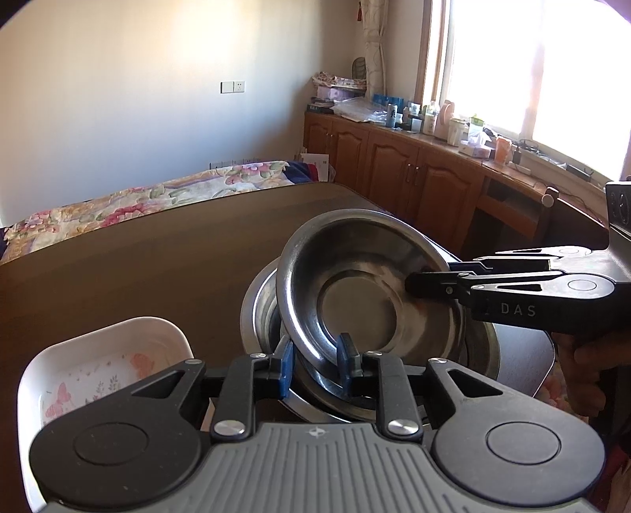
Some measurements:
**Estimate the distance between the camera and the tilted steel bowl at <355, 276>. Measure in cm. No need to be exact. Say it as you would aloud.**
twenty-one centimetres

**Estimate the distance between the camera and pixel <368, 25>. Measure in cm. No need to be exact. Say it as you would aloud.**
one hundred forty-nine centimetres

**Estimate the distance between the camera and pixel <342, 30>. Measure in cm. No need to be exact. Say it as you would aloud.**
one hundred seventy-four centimetres

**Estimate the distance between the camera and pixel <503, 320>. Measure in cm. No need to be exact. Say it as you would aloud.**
fourteen centimetres

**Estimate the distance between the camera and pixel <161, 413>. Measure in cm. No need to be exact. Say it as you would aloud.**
six centimetres

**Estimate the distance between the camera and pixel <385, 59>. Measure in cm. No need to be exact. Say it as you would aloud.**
one hundred sixty-six centimetres

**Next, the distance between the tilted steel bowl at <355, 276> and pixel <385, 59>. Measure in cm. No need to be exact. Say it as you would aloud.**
two hundred sixteen centimetres

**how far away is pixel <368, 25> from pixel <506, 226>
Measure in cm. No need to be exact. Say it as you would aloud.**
one hundred sixty-six centimetres

